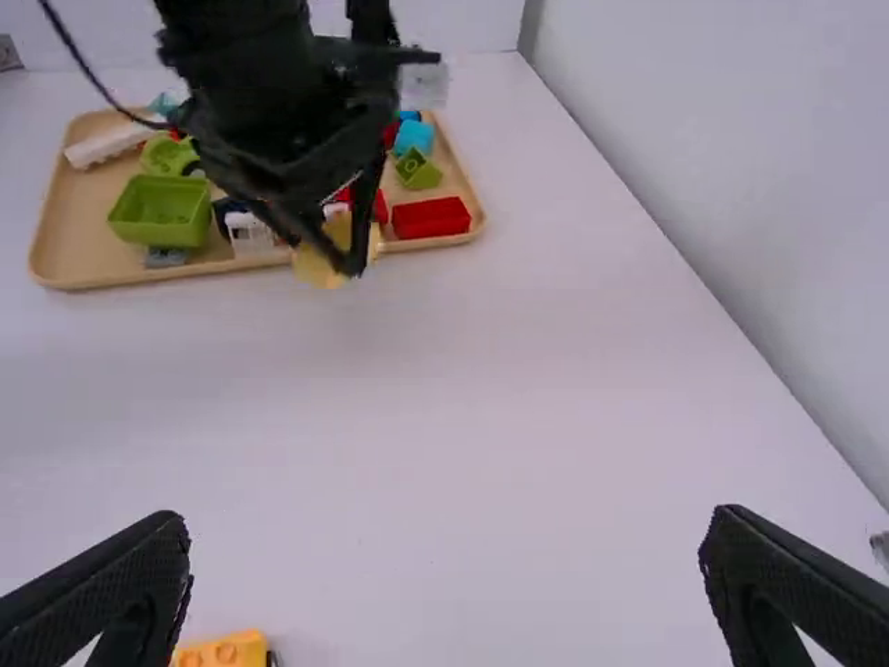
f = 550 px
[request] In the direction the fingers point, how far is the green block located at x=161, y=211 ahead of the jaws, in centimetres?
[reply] 38.0
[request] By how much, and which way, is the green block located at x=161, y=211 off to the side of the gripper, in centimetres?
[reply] 23.9 to the left
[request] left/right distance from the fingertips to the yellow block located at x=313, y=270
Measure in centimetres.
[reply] 8.3 to the left
